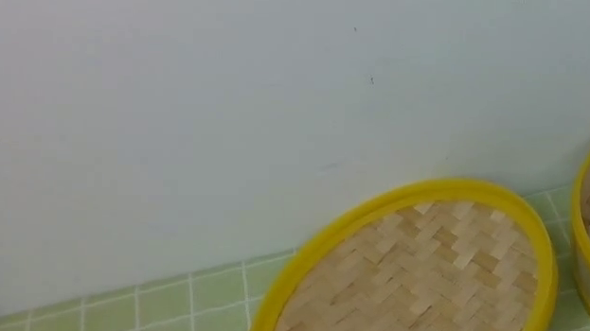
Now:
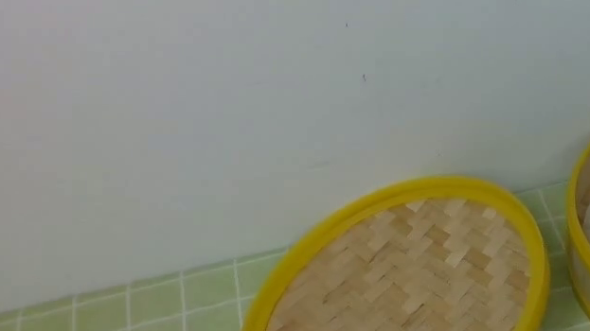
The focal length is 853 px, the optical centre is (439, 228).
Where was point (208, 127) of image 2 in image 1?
[217, 129]
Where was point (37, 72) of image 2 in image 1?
[47, 74]
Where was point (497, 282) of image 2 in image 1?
[505, 284]
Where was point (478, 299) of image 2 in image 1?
[486, 301]
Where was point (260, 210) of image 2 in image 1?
[269, 212]
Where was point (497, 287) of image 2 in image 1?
[505, 289]
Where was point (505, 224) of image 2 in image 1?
[512, 226]
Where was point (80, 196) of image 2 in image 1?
[89, 198]
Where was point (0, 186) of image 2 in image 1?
[10, 188]
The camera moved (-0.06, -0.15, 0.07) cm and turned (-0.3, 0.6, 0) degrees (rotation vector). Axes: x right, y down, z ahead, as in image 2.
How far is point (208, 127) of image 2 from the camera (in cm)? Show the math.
Match in image 1: (217, 129)
Lens distortion: small
With the camera's turn undone = (217, 129) rotated by (0.3, -0.6, 0) degrees = (207, 124)
Disparity in y = 124 - 127 = -3 px, too small to triangulate
Depth ~ 66.8 cm
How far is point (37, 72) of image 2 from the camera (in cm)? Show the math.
Match in image 1: (47, 74)
Lens distortion: small
With the camera's turn undone = (47, 74) rotated by (0.3, -0.6, 0) degrees = (36, 69)
Disparity in y = 69 - 72 = -3 px, too small to triangulate
Depth ~ 60.5 cm
